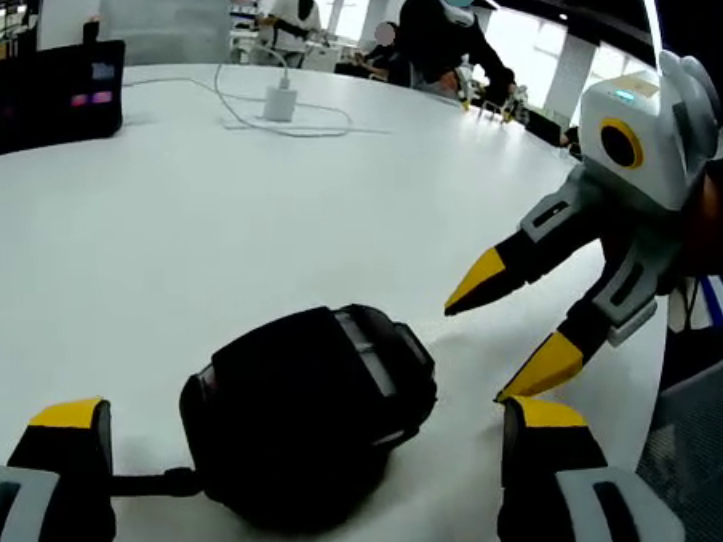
| the surface at <587, 138> camera distance (millimeters) | 149 |
| the surface at <39, 294> camera range (millimeters) | 144 |
| est. distance the surface at <499, 192> to the surface at <250, 306> (millimeters) | 472 |
| proximity winner the surface at <250, 306> vs the surface at <499, 192> | surface at <250, 306> |
